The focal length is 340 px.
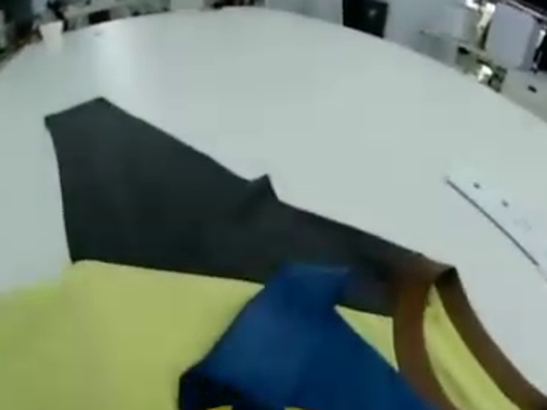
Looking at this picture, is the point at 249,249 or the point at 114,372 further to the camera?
the point at 249,249

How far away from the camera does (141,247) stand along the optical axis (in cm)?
19.7

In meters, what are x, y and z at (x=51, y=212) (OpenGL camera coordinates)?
(-0.173, 0.001, -0.224)

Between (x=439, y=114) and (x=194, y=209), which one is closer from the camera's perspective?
(x=194, y=209)

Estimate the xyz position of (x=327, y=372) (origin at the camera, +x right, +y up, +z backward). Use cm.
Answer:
(2.6, -7.7, -14.1)

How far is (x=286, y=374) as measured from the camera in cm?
13.5

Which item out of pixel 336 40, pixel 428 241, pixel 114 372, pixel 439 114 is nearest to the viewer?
pixel 114 372

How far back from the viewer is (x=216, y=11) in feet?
4.363

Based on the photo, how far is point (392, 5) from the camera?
7.227 feet

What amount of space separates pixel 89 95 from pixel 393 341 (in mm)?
497

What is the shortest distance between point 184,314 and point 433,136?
35.7cm

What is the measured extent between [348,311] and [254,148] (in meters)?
0.185

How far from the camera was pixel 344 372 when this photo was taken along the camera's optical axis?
0.141 metres

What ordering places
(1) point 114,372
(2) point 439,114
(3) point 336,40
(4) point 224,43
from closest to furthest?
1. (1) point 114,372
2. (2) point 439,114
3. (4) point 224,43
4. (3) point 336,40

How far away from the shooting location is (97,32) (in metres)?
1.050

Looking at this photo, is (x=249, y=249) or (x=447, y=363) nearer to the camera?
(x=447, y=363)

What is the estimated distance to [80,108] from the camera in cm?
39.1

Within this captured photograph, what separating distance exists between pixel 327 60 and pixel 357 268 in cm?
53.8

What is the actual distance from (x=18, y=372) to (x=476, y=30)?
2.719m

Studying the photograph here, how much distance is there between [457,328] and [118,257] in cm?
20.7

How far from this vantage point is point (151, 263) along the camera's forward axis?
18.7cm

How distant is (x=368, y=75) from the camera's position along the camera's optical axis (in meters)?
0.571

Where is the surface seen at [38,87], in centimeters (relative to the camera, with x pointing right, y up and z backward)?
(-44.2, 25.1, -50.9)
